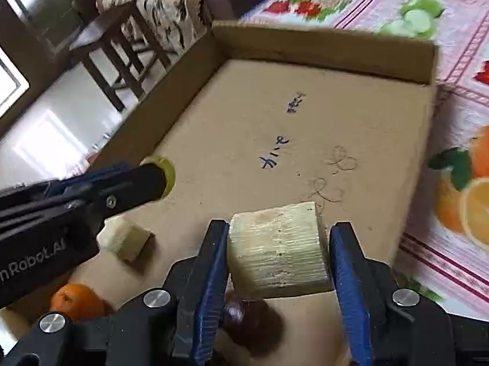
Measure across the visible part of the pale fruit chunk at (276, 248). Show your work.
Physical size: about 3.1 cm
Opposite edges: (270, 207), (284, 297)
Size in the image = sqrt((284 - 270)^2 + (297 - 207)^2) = 91 px
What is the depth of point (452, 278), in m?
0.16
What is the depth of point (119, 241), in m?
0.20
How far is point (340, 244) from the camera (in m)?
0.10
